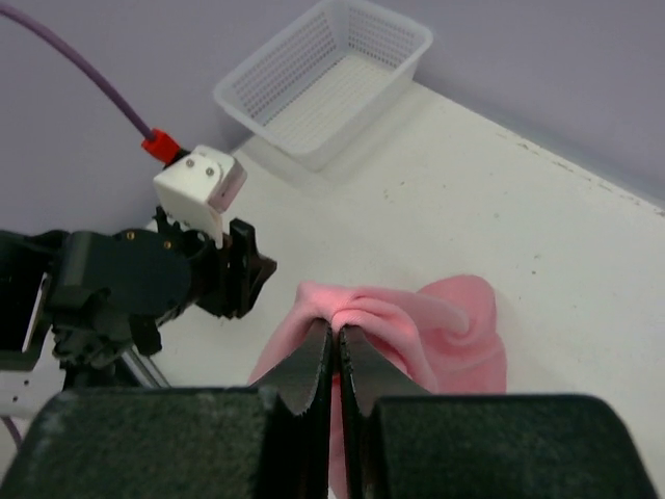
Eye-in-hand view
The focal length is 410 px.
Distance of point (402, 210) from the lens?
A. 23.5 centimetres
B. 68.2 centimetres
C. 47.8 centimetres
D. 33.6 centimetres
B
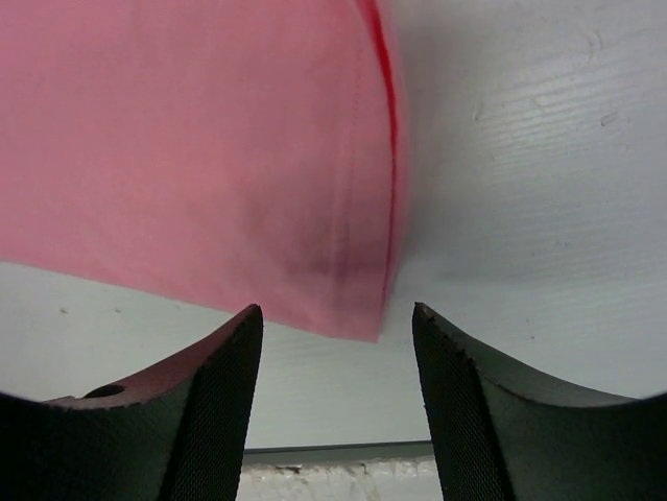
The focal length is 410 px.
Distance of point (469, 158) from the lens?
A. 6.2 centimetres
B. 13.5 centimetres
B
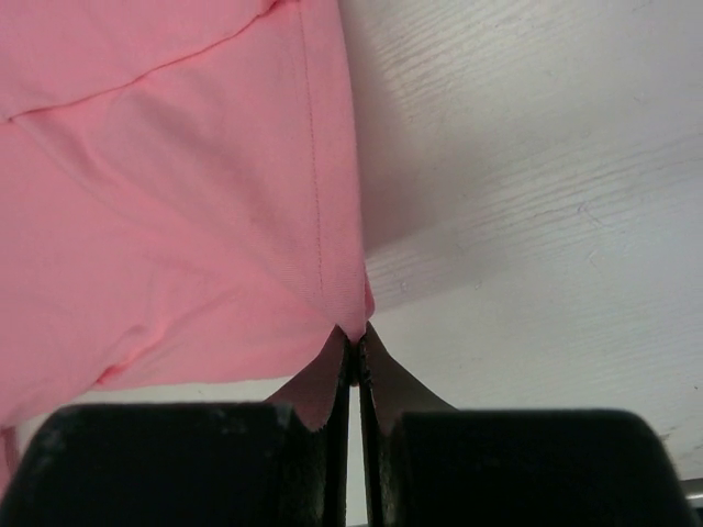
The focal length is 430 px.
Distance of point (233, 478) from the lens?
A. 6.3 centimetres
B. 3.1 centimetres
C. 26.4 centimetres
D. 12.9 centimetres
B
